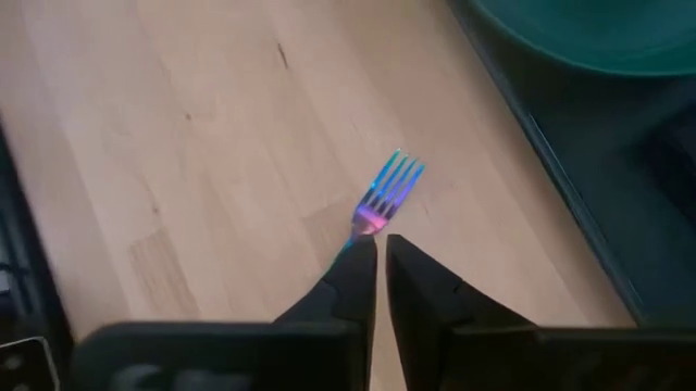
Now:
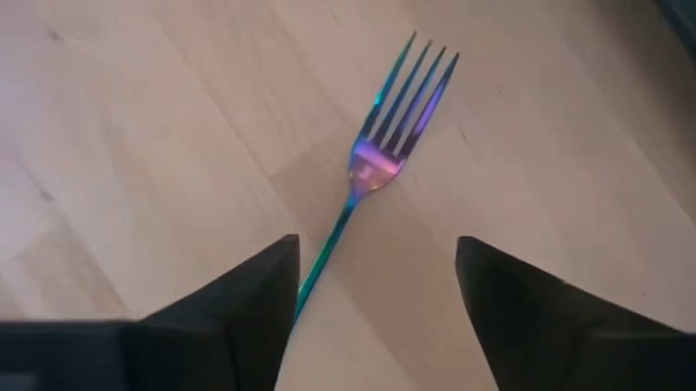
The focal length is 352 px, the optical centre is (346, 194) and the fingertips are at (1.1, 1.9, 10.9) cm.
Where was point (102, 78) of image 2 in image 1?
[210, 145]
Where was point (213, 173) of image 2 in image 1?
[266, 211]
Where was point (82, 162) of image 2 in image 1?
[184, 193]
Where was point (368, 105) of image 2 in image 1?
[368, 186]
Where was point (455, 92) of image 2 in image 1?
[421, 185]
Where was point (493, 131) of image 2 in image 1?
[443, 210]
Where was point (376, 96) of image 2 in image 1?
[373, 181]
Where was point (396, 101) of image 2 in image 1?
[385, 185]
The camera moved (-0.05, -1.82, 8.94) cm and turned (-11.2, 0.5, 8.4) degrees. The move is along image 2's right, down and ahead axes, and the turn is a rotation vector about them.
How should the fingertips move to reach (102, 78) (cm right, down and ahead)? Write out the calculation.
In image 1: (210, 145)
Lens distortion: small
Without the rotation = (210, 145) rotated by (11.2, -0.5, -8.4) degrees = (189, 94)
Shift in x = 189 - 102 = 87 px
Pixels from centre = 189 - 346 = -157 px
Depth = (focal length * move right - pixels from centre * move ahead) / shift = (352 * (-0.05) - (-157) * 8.94) / 87 = (-17.6 - (-1403.58)) / 87 = 1385.98 / 87 = 15.9 cm
Right of the camera: about -11.2 cm
Down from the camera: about -5.3 cm
Offset = (right, down, depth) - fingertips = (-11.2, -5.3, 15.9) - (1.1, 1.9, 10.9) = (-12.3, -7.2, 5.0) cm
Between the fingers? no
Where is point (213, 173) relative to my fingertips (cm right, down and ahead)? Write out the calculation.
In image 1: (266, 211)
Lens distortion: small
Without the rotation = (266, 211) rotated by (11.2, -0.5, -8.4) degrees = (261, 154)
Shift in x = 261 - 213 = 48 px
Pixels from centre = 261 - 346 = -85 px
Depth = (focal length * move right - pixels from centre * move ahead) / shift = (352 * (-0.05) - (-85) * 8.94) / 48 = (-17.6 - (-759.9)) / 48 = 742.3 / 48 = 15.5 cm
Right of the camera = (x - centre x) * depth / focal length = (213 - 346) * 15.5 / 352 = -5.9 cm
Down from the camera = (y - centre y) * depth / focal length = (173 - 194) * 15.5 / 352 = -0.9 cm
Offset = (right, down, depth) - fingertips = (-5.9, -0.9, 15.5) - (1.1, 1.9, 10.9) = (-7.0, -2.8, 4.6) cm
Between the fingers? no
